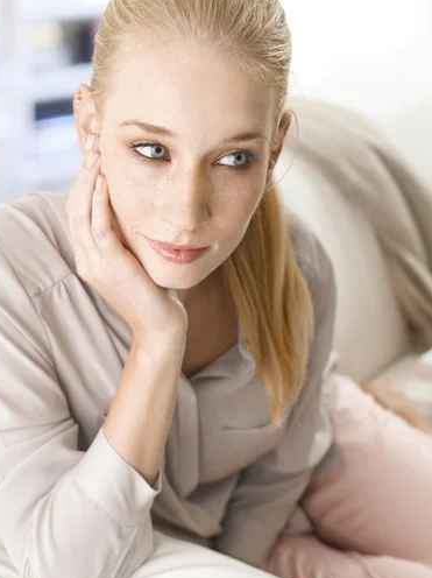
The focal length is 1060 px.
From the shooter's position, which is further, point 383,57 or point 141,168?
point 383,57

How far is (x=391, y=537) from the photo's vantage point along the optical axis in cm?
144

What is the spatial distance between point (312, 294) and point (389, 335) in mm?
708

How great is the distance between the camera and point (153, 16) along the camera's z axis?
1.00 m

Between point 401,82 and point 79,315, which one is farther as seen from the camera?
point 401,82

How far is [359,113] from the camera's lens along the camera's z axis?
210cm

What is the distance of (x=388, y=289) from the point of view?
6.76ft

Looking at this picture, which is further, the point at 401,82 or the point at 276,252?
the point at 401,82

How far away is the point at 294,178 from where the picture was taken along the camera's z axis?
190cm

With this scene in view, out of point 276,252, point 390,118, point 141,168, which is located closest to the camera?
point 141,168

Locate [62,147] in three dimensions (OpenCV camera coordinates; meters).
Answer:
(-0.60, -0.55, 4.14)

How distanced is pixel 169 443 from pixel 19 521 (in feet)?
0.81

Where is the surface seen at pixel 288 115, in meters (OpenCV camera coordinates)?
(0.08, -0.19, 1.15)

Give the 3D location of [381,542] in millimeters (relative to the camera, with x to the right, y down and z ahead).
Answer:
(224, 343, 1439)

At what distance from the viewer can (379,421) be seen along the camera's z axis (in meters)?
1.58

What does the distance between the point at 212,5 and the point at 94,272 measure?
29 centimetres

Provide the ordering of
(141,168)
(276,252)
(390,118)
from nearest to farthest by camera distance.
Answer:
(141,168)
(276,252)
(390,118)

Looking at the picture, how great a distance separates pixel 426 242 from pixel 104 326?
113 cm

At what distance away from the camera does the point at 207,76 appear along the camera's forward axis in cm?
98

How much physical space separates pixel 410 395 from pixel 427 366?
0.21 meters

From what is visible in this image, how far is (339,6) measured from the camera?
4.09m

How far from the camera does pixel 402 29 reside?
4185 millimetres

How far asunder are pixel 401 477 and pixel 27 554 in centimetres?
63
